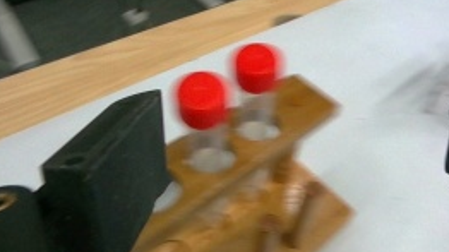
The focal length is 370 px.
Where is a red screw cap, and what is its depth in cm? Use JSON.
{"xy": [201, 90], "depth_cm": 13.7}
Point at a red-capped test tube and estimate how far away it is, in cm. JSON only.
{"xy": [257, 64], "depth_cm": 15.1}
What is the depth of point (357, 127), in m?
0.315
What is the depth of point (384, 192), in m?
0.270
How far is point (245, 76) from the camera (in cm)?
14.9
